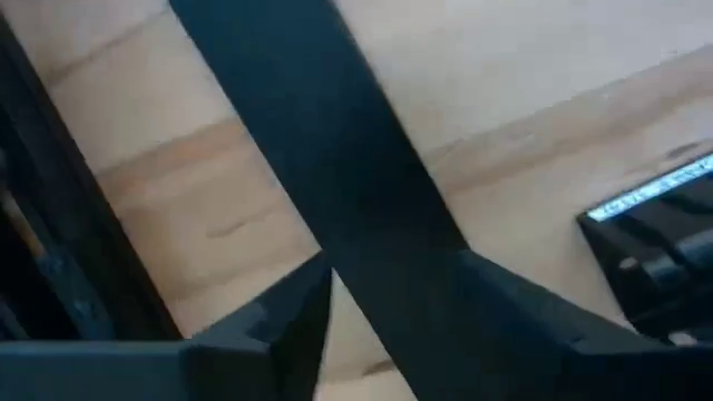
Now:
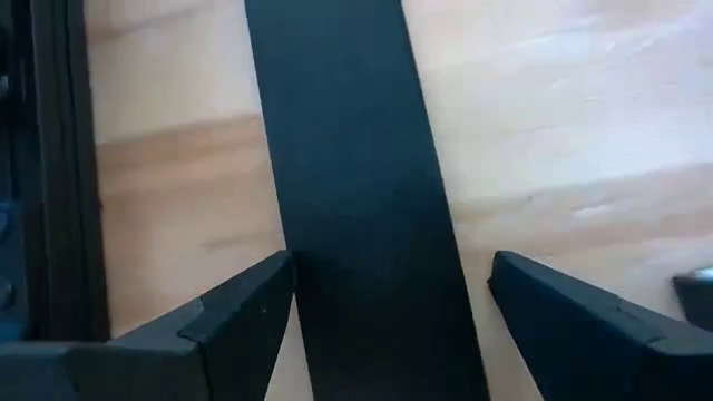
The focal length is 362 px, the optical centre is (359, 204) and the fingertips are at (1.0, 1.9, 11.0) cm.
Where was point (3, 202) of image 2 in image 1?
[51, 247]
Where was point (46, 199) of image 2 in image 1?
[78, 231]
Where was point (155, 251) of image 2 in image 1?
[180, 244]
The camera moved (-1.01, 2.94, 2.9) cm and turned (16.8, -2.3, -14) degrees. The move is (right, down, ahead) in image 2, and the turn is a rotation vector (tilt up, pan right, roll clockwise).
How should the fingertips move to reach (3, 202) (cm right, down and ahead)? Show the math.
In image 1: (51, 247)
Lens distortion: small
Without the rotation = (51, 247) rotated by (-16.8, 2.3, 14) degrees = (47, 279)
Disparity in y = 279 - 202 = 77 px
Pixels from centre = 279 - 204 = 75 px
Depth = (focal length * move down - pixels from centre * move ahead) / disparity = (362 * 2.94 - 75 * 2.9) / 77 = (1064.28 - 217.5) / 77 = 846.78 / 77 = 11.0 cm
Right of the camera = (x - centre x) * depth / focal length = (3 - 359) * 11.0 / 362 = -10.8 cm
Down from the camera = (y - centre y) * depth / focal length = (202 - 204) * 11.0 / 362 = -0.1 cm
From the fingertips = (right, down, depth) - fingertips = (-10.8, -0.1, 11.0) - (1.0, 1.9, 11.0) = (-11.8, -2.0, 0.0) cm
Between the fingers? no
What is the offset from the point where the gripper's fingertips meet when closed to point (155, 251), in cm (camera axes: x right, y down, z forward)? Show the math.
In image 1: (180, 244)
Lens distortion: small
Without the rotation = (180, 244) rotated by (-16.8, 2.3, 14) degrees = (170, 309)
Disparity in y = 309 - 251 = 58 px
Pixels from centre = 309 - 204 = 105 px
Depth = (focal length * move down - pixels from centre * move ahead) / disparity = (362 * 2.94 - 105 * 2.9) / 58 = (1064.28 - 304.5) / 58 = 759.78 / 58 = 13.1 cm
Right of the camera = (x - centre x) * depth / focal length = (155 - 359) * 13.1 / 362 = -7.4 cm
Down from the camera = (y - centre y) * depth / focal length = (251 - 204) * 13.1 / 362 = 1.7 cm
From the fingertips = (right, down, depth) - fingertips = (-7.4, 1.7, 13.1) - (1.0, 1.9, 11.0) = (-8.4, -0.2, 2.1) cm
Between the fingers? no
